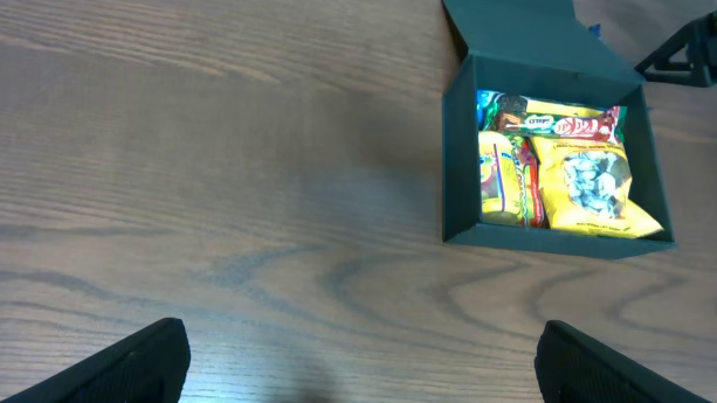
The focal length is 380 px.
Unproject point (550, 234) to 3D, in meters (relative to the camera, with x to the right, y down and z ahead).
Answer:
(0.168, 0.029, 0.331)

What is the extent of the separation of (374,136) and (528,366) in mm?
285

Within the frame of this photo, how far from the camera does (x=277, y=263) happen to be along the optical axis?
367 mm

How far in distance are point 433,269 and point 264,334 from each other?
17.5 centimetres

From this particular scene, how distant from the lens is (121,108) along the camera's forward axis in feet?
1.293

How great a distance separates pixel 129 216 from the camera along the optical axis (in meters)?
0.361

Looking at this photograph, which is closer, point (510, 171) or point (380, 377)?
point (380, 377)

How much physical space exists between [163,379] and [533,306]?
1.268 ft

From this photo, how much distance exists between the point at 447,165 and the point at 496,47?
0.448 ft

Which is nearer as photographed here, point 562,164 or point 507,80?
point 562,164

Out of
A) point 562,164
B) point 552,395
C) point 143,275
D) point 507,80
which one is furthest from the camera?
point 507,80

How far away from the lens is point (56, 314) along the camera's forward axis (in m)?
0.326

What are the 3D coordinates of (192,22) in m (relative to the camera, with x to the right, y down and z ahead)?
(-0.193, -0.208, 0.440)

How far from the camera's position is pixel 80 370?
0.217ft

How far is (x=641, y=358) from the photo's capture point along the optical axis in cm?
39.0

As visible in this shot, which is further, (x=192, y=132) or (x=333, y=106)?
(x=333, y=106)

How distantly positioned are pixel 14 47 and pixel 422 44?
0.452 meters

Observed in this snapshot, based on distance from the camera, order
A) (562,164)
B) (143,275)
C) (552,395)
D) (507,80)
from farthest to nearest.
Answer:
(507,80) → (562,164) → (143,275) → (552,395)

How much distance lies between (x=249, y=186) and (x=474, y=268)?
24.7cm

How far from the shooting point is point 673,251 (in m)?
0.435

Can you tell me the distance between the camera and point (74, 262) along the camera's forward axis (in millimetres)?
341

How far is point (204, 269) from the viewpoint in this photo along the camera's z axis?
0.356m

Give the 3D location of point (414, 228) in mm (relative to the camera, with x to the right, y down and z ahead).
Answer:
(59, 28, 399)
